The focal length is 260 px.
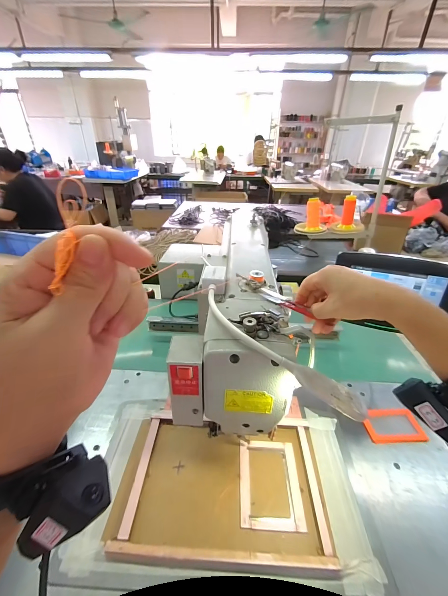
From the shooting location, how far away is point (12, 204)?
64.44 inches

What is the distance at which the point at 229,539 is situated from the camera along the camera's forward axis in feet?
1.154

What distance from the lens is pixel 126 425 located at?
488 mm

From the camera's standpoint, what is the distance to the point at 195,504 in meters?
0.388

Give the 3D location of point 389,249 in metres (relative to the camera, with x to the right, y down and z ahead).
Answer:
(0.845, -0.251, 1.336)

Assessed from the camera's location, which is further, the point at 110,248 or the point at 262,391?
the point at 262,391

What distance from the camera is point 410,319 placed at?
0.268m

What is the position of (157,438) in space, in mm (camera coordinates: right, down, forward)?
(-118, 248, 462)

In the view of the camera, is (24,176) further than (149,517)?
Yes

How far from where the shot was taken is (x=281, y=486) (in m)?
0.409

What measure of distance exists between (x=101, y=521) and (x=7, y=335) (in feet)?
1.305

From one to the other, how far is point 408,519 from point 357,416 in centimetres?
24.2

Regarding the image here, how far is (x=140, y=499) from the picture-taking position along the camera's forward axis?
0.387m

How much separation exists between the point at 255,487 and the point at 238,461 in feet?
0.149

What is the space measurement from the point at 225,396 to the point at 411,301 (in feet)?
0.762

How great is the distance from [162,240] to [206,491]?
112.9 cm

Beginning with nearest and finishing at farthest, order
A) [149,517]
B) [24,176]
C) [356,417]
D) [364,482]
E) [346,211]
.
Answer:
1. [356,417]
2. [149,517]
3. [364,482]
4. [346,211]
5. [24,176]

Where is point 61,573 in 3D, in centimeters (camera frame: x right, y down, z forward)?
(-20.2, 34.4, 32.5)

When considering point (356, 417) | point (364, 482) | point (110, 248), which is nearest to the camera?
point (110, 248)

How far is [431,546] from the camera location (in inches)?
14.15

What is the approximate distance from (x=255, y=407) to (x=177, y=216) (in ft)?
5.576

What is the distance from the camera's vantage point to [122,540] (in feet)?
1.127

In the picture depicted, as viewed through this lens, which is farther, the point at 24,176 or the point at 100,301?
the point at 24,176
